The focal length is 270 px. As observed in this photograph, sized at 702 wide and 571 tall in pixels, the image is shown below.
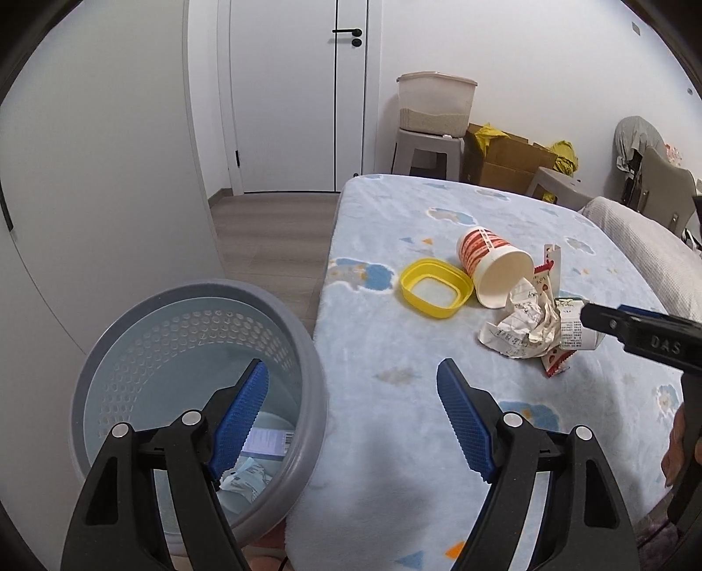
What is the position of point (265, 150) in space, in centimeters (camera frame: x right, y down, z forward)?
(-52.2, -89.5, 139.2)

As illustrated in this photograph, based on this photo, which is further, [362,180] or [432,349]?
[362,180]

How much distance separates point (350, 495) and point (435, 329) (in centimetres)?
16.1

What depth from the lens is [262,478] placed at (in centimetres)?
29.6

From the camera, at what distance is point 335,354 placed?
22.1 cm

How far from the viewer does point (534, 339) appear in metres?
0.198

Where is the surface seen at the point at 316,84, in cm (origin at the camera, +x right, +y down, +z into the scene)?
(-19.1, -115.0, 109.7)

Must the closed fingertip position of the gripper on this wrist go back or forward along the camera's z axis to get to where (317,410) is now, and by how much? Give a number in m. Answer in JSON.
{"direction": "forward", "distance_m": 0.037}

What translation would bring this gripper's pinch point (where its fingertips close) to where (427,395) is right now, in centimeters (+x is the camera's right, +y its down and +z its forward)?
(5.8, 3.9, 6.3)

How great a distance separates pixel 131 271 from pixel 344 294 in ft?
1.532

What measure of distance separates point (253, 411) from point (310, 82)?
5.168 ft

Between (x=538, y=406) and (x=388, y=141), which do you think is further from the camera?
(x=388, y=141)

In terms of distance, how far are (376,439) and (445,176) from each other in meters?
1.180

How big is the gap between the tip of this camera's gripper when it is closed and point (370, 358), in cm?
9.1

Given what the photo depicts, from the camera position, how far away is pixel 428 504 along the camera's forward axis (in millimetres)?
133

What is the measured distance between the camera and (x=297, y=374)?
20.4 centimetres

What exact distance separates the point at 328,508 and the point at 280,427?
0.291m

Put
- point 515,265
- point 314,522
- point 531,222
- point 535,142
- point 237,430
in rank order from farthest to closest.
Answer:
point 535,142, point 531,222, point 515,265, point 314,522, point 237,430

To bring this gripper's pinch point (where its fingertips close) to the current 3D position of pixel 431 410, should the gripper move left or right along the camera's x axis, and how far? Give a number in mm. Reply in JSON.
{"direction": "right", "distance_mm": 60}

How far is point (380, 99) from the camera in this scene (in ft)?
3.719

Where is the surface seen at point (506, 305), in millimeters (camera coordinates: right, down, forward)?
(155, 5, 240)

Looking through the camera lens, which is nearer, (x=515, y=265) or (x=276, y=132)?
(x=515, y=265)

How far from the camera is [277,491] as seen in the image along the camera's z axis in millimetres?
124

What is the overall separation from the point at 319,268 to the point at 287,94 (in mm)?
1037

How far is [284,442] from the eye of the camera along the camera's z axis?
348 mm

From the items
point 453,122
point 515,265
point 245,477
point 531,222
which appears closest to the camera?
point 515,265

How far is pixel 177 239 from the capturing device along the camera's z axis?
55.5cm
